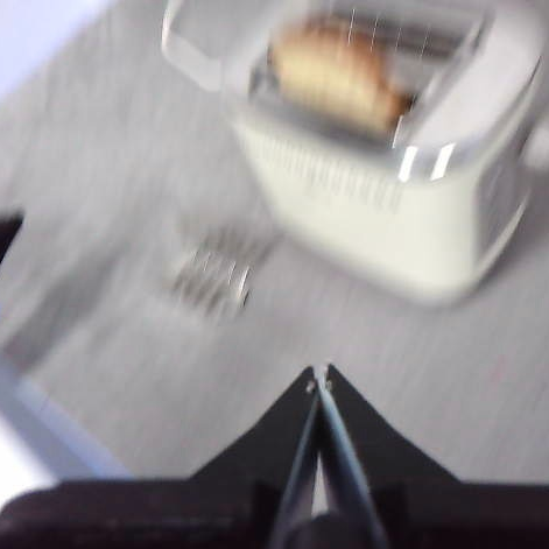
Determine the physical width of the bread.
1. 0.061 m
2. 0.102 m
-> 1. 0.061 m
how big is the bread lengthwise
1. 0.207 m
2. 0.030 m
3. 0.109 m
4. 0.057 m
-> 3. 0.109 m
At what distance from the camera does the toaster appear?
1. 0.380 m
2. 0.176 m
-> 1. 0.380 m
